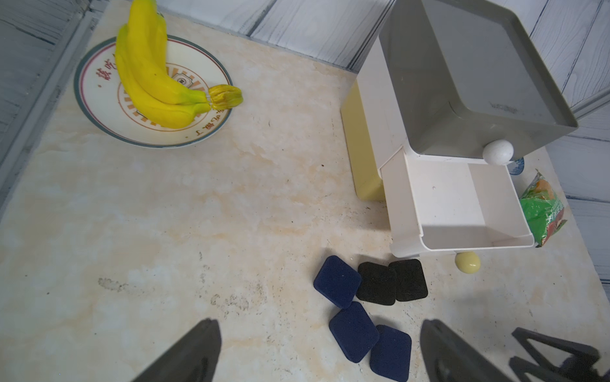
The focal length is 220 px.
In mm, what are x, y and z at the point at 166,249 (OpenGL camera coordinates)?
(-174, -70, -280)

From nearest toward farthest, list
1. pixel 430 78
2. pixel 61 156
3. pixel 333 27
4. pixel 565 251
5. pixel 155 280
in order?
pixel 430 78, pixel 155 280, pixel 61 156, pixel 333 27, pixel 565 251

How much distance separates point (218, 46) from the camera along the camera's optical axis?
16.70 inches

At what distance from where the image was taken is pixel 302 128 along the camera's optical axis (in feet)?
1.34

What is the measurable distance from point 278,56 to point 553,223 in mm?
679

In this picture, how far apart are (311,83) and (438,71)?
0.914ft

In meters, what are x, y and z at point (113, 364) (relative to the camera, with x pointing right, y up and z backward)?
(-0.201, -0.171, -0.229)

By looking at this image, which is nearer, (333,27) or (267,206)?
(267,206)

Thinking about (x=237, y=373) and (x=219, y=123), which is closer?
(x=237, y=373)

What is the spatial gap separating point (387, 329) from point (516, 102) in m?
0.31

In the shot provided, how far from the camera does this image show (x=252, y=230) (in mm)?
318

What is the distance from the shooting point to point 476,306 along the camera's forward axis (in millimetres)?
375

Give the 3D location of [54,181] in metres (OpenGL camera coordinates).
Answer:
(-0.303, 0.010, -0.276)

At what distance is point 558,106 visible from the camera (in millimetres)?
260

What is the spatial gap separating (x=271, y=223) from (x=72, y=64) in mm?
365

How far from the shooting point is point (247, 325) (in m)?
0.27

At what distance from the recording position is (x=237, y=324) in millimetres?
271

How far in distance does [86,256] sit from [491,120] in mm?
462

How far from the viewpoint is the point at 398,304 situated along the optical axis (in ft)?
1.11

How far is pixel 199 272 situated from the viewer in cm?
28.1

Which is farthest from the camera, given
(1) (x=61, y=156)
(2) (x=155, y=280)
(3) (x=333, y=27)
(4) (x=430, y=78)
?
(3) (x=333, y=27)

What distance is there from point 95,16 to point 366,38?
1.601 feet
